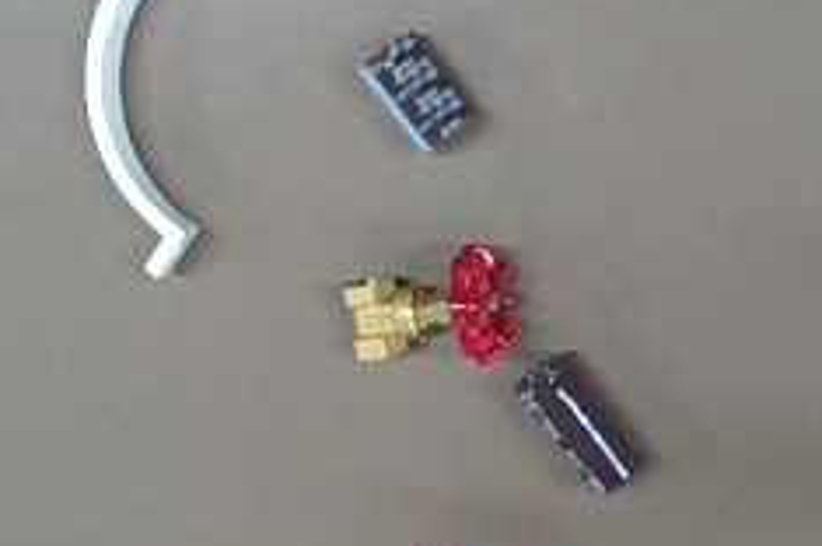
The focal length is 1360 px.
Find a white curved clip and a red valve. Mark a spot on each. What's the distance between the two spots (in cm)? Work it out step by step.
White curved clip: pixel (103, 50), depth ≈ 59.5 cm
Red valve: pixel (484, 299), depth ≈ 57.6 cm
Gap in the image plane ≈ 20.0 cm
Depth gap = 59.5 − 57.6 = 1.9 cm
Total distance = √(gap in the image plane² + depth gap²) = √(20.0² + 1.9²) = 20.1 cm
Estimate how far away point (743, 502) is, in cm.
62.1
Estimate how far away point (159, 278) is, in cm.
63.2
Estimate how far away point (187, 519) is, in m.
0.651
